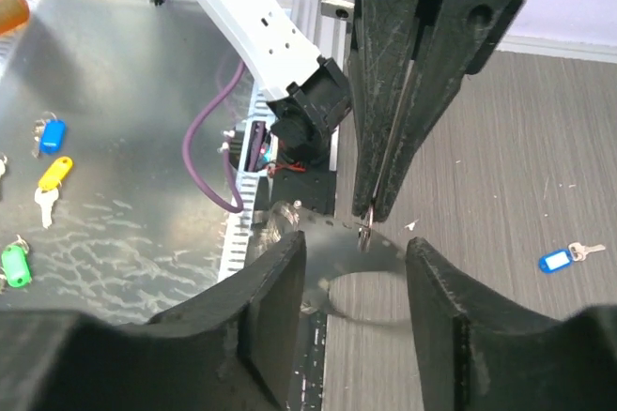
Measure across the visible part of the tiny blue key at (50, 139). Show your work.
Actual size ≈ 4.6 cm
Edges: (47, 154), (56, 120)
Apparent size = √((56 − 47)² + (154 − 120)²) = 35 px
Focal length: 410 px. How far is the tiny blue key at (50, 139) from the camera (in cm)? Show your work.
Distance from the camera = focal length × actual size / apparent size = 410 × 4.6 / 35 = 53.9 cm
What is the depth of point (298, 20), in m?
0.647
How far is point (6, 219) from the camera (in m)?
0.470
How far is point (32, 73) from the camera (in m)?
0.556
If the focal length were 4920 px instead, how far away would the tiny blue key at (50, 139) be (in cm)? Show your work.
Distance from the camera = focal length × actual size / apparent size = 4920 × 4.6 / 35 = 646.6 cm
